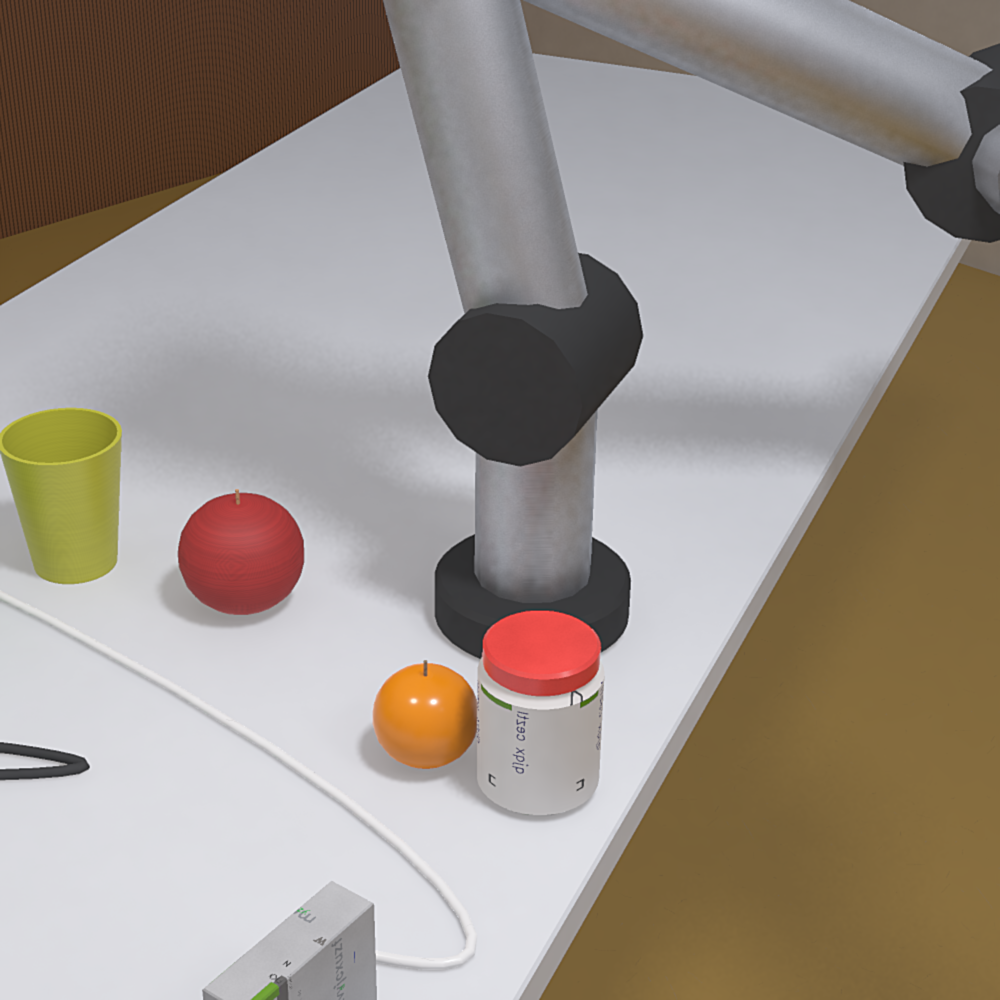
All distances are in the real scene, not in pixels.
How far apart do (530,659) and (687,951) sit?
1.291m

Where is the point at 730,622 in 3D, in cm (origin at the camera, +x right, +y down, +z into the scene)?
(15.3, 8.1, 119.2)

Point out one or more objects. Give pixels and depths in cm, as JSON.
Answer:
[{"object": "cup", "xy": [68, 492], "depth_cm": 117.7}]

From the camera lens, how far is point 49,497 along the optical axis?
3.862ft

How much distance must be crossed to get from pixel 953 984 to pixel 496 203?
1437 mm

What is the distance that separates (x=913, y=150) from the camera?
1098 mm

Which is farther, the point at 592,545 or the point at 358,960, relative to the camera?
the point at 592,545

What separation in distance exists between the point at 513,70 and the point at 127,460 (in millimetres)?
517

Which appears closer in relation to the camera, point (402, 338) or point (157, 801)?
point (157, 801)

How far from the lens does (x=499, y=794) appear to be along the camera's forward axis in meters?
1.014

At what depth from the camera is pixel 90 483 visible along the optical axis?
1181mm

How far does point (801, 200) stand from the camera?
1873 millimetres

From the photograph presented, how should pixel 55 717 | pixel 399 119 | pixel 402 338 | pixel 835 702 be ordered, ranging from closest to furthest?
pixel 55 717 → pixel 402 338 → pixel 399 119 → pixel 835 702

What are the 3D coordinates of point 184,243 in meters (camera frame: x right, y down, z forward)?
(-0.308, -0.250, 1.750)

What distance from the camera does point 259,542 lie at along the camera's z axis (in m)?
1.150

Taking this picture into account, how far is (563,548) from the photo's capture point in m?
1.131

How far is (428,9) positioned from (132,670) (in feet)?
1.476

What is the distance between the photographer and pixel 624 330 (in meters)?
1.097
